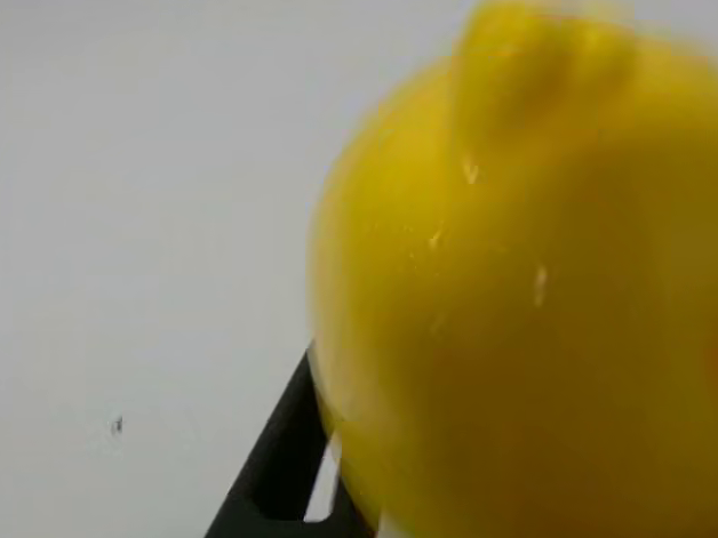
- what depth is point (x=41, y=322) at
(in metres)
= 0.213
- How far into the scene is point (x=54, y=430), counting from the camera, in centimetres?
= 19.4
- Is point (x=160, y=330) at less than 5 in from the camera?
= No.
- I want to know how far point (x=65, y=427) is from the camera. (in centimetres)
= 19.4
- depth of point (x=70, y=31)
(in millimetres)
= 276
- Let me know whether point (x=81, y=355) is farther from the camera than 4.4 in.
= Yes.
